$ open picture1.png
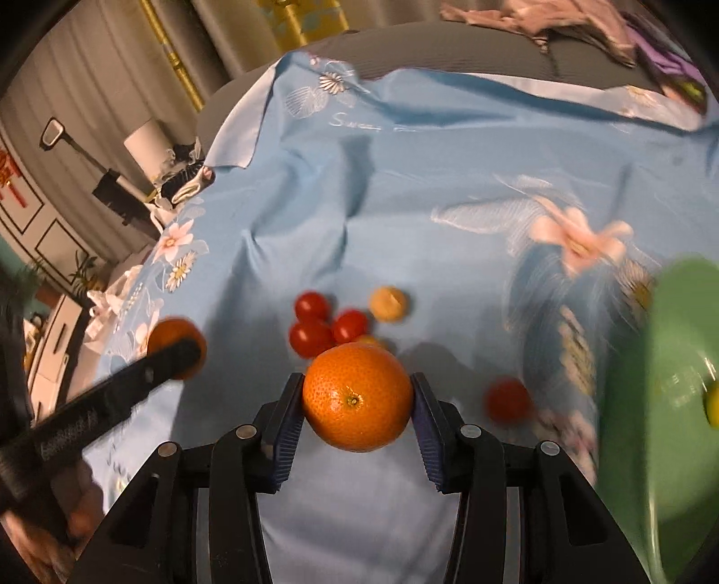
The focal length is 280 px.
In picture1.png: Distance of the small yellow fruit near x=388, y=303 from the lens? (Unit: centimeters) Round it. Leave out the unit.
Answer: 19
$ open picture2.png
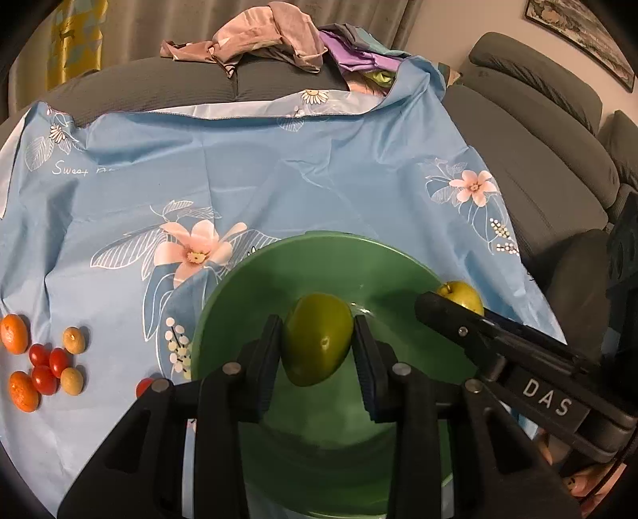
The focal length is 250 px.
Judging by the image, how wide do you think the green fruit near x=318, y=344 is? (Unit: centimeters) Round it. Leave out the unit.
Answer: 3
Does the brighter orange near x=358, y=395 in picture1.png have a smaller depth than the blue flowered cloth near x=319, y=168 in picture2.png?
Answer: yes
